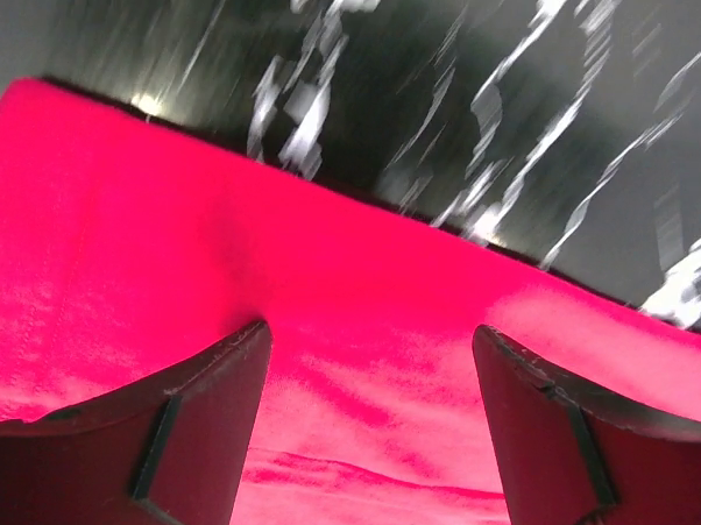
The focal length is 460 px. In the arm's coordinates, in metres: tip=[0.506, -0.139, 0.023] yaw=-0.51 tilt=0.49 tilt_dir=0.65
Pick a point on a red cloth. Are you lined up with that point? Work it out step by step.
Red cloth: pixel (148, 240)
Where the gripper would land: (365, 326)
Gap right in the image: about -0.063 m
Gap up in the image: about 0.033 m
Image right, in the arm's axes = (cos(yaw), sin(yaw)) = (cos(-0.51), sin(-0.51)) = (0.873, -0.488)
Image up, in the arm's axes = (-sin(yaw), cos(yaw)) = (0.488, 0.873)
Move = gap right * image right + gap up * image up = -0.063 * (0.873, -0.488) + 0.033 * (0.488, 0.873) = (-0.039, 0.060) m
New position = tip + move = (0.506, -0.139) + (-0.039, 0.060) = (0.467, -0.079) m
Distance to move = sqrt((-0.039)^2 + 0.060^2) = 0.072 m
Lined up (within 0.02 m)? 0.072 >= 0.02, so no
